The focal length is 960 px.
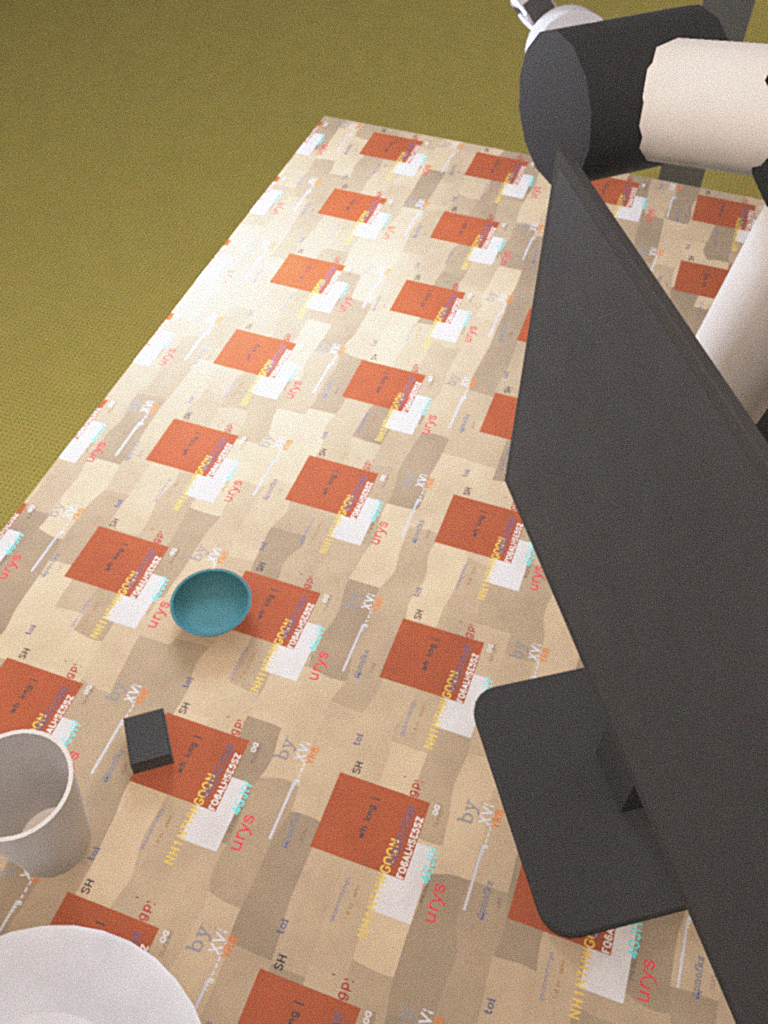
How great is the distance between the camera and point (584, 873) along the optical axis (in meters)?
0.759

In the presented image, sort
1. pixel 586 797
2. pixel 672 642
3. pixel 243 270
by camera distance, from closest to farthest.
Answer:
pixel 672 642 < pixel 586 797 < pixel 243 270

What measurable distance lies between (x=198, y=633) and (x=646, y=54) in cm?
59.7

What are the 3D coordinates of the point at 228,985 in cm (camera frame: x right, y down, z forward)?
(-11.6, 35.4, 71.5)

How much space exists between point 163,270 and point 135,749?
5.983 feet

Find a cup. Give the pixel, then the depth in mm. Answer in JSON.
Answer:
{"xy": [34, 799], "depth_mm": 780}

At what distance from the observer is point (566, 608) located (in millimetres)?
799

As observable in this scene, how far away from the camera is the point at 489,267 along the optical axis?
1272 mm

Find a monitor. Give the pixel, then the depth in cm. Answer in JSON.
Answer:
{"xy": [640, 611], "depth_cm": 64.8}

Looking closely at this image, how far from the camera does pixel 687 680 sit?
1.953ft

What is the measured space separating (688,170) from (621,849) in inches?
70.29

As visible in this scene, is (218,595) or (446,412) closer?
(218,595)

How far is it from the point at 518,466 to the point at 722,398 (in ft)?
1.207

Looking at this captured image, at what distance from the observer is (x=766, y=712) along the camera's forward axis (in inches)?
19.98

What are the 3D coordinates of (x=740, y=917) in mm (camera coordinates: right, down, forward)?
(217, 247, 582)

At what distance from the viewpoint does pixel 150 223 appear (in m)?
2.539

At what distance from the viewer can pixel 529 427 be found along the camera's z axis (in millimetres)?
809

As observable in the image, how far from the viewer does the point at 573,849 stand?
0.771 m

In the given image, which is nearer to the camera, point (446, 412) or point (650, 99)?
point (650, 99)
